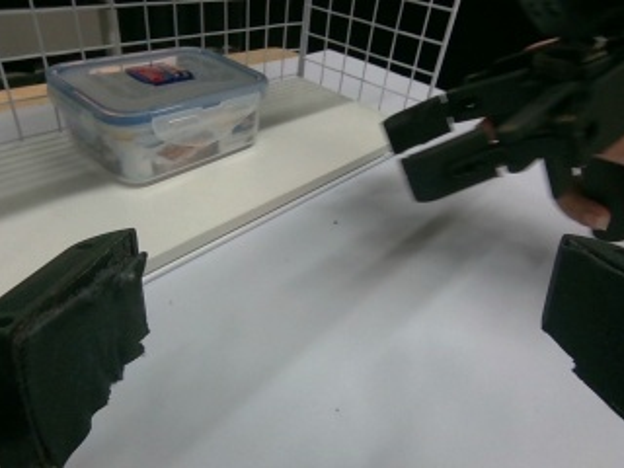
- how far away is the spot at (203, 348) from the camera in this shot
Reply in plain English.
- I'd estimate 195 mm.
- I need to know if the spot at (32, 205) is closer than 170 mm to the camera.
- No.
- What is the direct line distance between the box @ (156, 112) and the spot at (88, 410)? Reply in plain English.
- About 200 mm apart.
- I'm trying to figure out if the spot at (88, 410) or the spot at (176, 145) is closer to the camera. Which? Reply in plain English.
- The spot at (88, 410), it seems.
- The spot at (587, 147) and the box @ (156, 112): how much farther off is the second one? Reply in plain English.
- Around 55 mm deeper.
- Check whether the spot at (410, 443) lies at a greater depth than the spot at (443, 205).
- No.
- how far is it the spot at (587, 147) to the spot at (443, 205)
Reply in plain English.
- Straight line: 143 mm.
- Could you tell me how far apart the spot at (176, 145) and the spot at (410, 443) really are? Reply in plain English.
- Around 208 mm.
